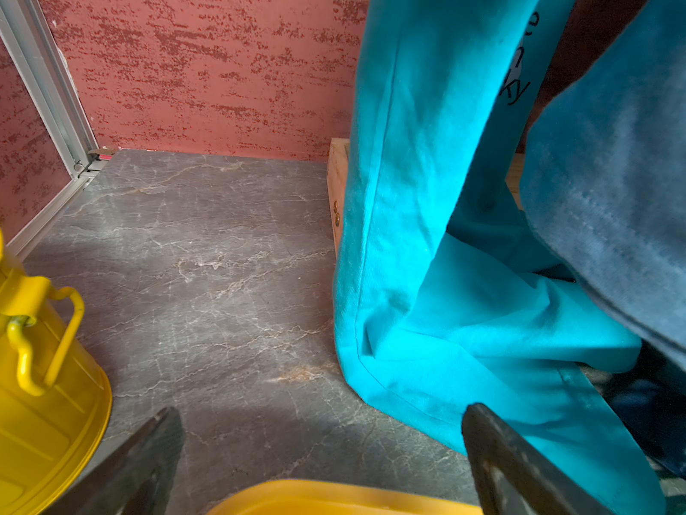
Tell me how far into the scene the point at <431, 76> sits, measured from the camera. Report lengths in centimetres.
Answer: Maybe 8.5cm.
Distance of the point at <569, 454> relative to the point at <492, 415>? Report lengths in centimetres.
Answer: About 14.5cm.
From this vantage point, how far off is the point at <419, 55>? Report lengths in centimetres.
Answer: 8.3cm from the camera.
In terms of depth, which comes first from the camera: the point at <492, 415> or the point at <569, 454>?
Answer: the point at <492, 415>
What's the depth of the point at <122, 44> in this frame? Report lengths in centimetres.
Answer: Approximately 31.9cm.
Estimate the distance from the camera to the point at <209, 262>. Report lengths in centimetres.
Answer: Around 25.7cm.
